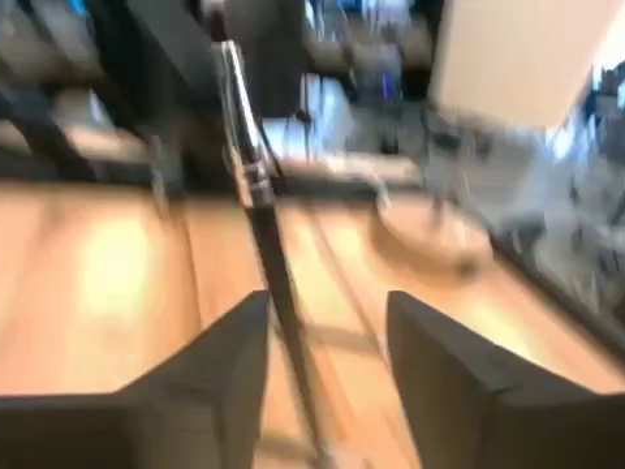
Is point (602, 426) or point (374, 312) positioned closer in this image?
point (602, 426)

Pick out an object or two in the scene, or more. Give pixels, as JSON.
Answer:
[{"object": "makeup brush", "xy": [257, 196]}]

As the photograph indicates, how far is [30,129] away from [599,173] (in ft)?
14.266

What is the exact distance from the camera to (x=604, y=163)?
362.2 cm

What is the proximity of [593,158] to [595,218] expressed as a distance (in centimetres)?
76.3

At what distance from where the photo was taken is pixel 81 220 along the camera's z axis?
1.346 ft

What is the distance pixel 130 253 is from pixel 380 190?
0.369 m

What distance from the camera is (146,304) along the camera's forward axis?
0.334m

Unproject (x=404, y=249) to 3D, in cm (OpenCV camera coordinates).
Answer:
(10.1, 1.7, 47.6)

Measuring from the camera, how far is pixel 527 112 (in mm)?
388

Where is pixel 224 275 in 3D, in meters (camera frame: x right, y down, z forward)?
(-0.082, 0.038, 0.390)

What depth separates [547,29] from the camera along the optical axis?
1.166ft

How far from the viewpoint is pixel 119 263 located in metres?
0.369

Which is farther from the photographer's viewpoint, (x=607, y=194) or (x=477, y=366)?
(x=607, y=194)

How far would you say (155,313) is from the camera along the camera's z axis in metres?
0.327

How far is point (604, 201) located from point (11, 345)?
4213 millimetres

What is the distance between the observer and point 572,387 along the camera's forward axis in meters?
0.064

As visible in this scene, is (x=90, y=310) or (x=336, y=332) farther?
(x=336, y=332)
